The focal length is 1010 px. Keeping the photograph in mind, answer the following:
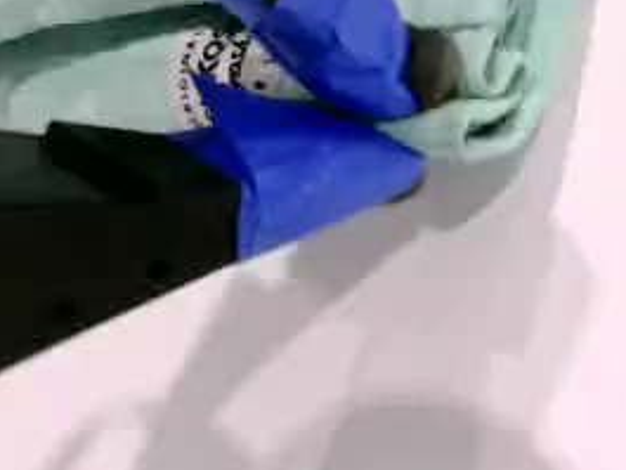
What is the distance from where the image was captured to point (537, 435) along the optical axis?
0.350ft

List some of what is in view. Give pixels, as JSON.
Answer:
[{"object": "printed label", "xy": [225, 72]}]

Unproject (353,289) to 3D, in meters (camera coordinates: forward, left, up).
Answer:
(0.123, -0.005, -0.007)

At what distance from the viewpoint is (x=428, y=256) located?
0.117 meters

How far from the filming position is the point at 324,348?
0.124 meters

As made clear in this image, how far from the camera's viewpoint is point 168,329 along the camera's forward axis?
0.140 metres

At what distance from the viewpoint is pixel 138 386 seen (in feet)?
0.466

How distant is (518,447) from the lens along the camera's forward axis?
108mm

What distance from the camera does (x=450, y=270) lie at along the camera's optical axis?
116 millimetres

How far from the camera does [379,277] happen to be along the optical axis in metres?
0.121
